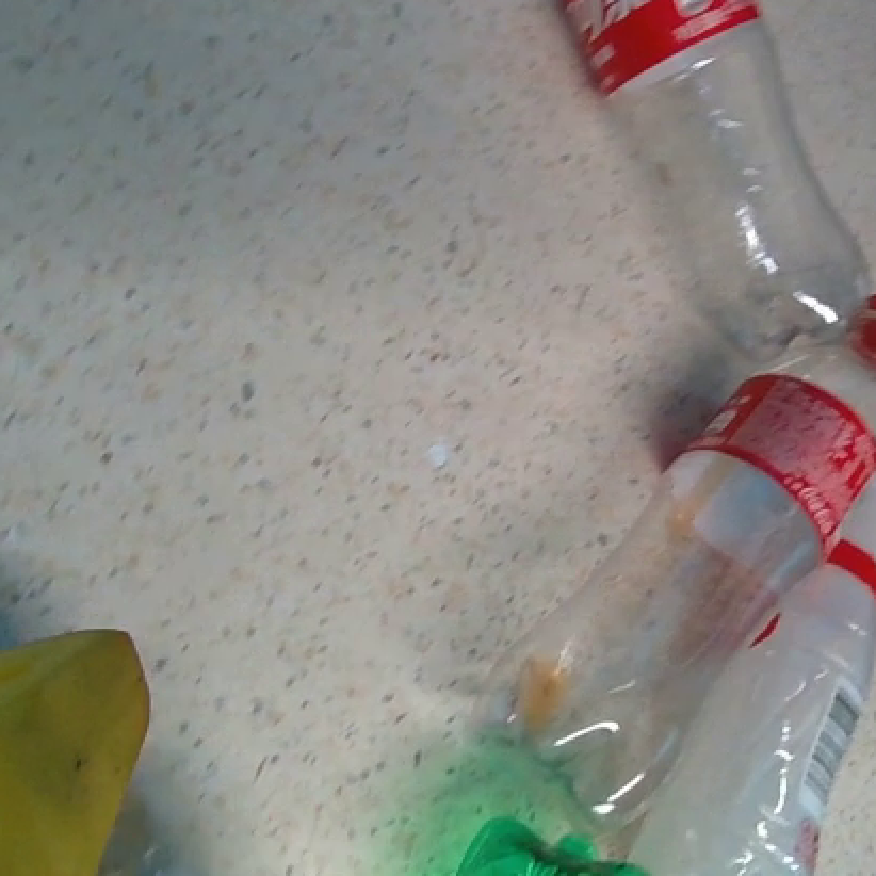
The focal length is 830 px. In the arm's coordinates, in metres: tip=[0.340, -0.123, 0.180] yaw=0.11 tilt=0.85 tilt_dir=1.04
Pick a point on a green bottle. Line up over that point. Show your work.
Green bottle: pixel (531, 860)
Going straight down, the gripper lands at: (215, 585)
Offset right in the picture ≈ 0.082 m
Offset up in the picture ≈ -0.076 m
Picture right, in the arm's axes = (cos(yaw), sin(yaw)) = (cos(0.11), sin(0.11)) = (0.994, 0.110)
Picture up, in the arm's axes = (-sin(yaw), cos(yaw)) = (-0.110, 0.994)
Move = offset right × picture right + offset up × picture up = 0.082 × (0.994, 0.110) + (-0.076) × (-0.110, 0.994) = (0.090, -0.067) m
Goal = tip + move = (0.340, -0.123) + (0.090, -0.067) = (0.430, -0.190) m
Distance to move = √(0.090² + (-0.067)²) = 0.112 m
Lined up already (within 0.02 m)? 0.112 ≥ 0.02, so no
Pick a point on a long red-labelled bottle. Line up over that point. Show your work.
Long red-labelled bottle: pixel (702, 122)
Going straight down, the gripper lands at: (215, 585)
Offset right in the picture ≈ 0.148 m
Offset up in the picture ≈ 0.161 m
Picture right, in the arm's axes = (cos(yaw), sin(yaw)) = (cos(0.11), sin(0.11)) = (0.994, 0.110)
Picture up, in the arm's axes = (-sin(yaw), cos(yaw)) = (-0.110, 0.994)
Move = offset right × picture right + offset up × picture up = 0.148 × (0.994, 0.110) + 0.161 × (-0.110, 0.994) = (0.129, 0.176) m
Goal = tip + move = (0.340, -0.123) + (0.129, 0.176) = (0.469, 0.053) m
Distance to move = √(0.129² + 0.176²) = 0.218 m
Lined up already (within 0.02 m)? 0.218 ≥ 0.02, so no
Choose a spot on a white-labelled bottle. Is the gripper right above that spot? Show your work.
White-labelled bottle: pixel (808, 719)
Going straight down, the gripper lands at: (215, 585)
Offset right in the picture ≈ 0.178 m
Offset up in the picture ≈ -0.047 m
Picture right, in the arm's axes = (cos(yaw), sin(yaw)) = (cos(0.11), sin(0.11)) = (0.994, 0.110)
Picture up, in the arm's axes = (-sin(yaw), cos(yaw)) = (-0.110, 0.994)
Move = offset right × picture right + offset up × picture up = 0.178 × (0.994, 0.110) + (-0.047) × (-0.110, 0.994) = (0.182, -0.027) m
Goal = tip + move = (0.340, -0.123) + (0.182, -0.027) = (0.522, -0.150) m
Distance to move = √(0.182² + (-0.027)²) = 0.184 m
Lined up (within 0.02 m)? 0.184 ≥ 0.02, so no
